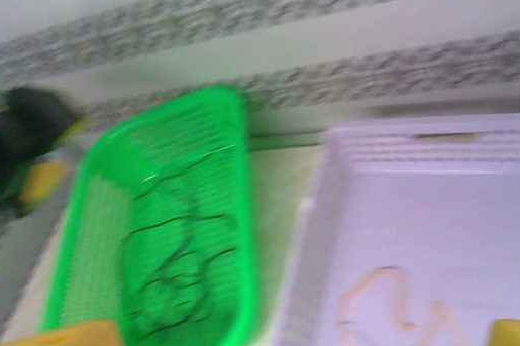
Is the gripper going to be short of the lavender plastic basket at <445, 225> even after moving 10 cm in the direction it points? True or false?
true
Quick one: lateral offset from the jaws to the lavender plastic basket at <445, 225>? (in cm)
15.7 cm right
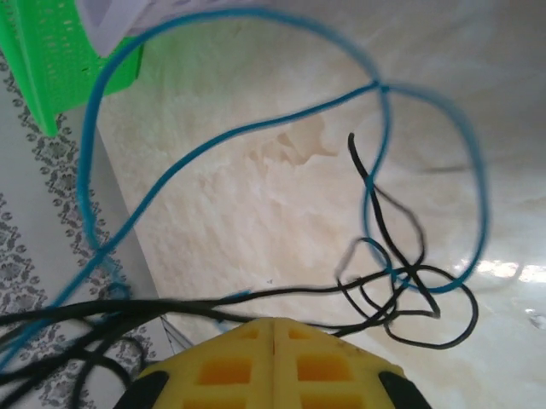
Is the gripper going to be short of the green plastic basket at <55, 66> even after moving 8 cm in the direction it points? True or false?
true
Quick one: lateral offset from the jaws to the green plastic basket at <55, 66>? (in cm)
15.4 cm left
